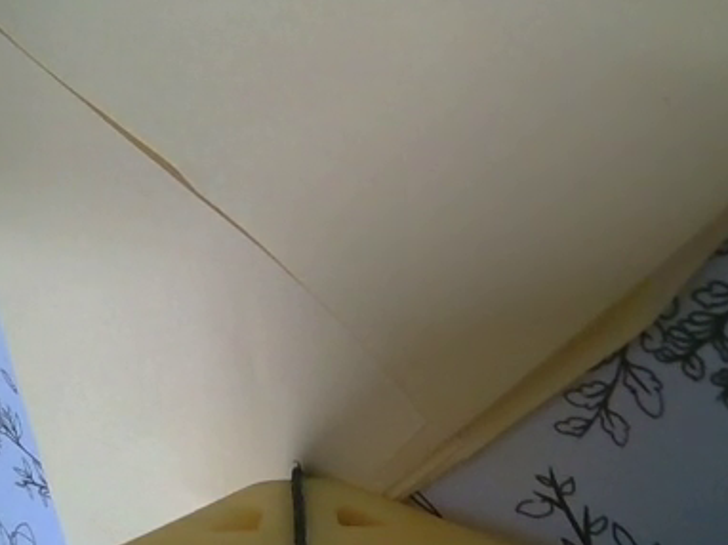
Say which is nearer to the lens: the spot at pixel (687, 458) or the spot at pixel (61, 178).
The spot at pixel (687, 458)
Say how far the spot at pixel (100, 408) is from the spot at pixel (687, 458). Measure in centimetres.
8cm
Is the spot at pixel (389, 31) further back in the scene than the spot at pixel (100, 408)?
No
Along the viewing direction, how far away is the spot at pixel (698, 389), in centimetres?
6cm
So how far away from us is the spot at pixel (353, 330) in this picture, in centimetres?
8cm
Report the point-to-point distance between the spot at pixel (61, 178) and the spot at pixel (414, 317). Measure in centimetres.
6cm
Estimate depth: the spot at pixel (414, 317). Measure in centimetres.
7cm
distance from the spot at pixel (698, 389) to the spot at pixel (353, 330), in centimetres?
3cm
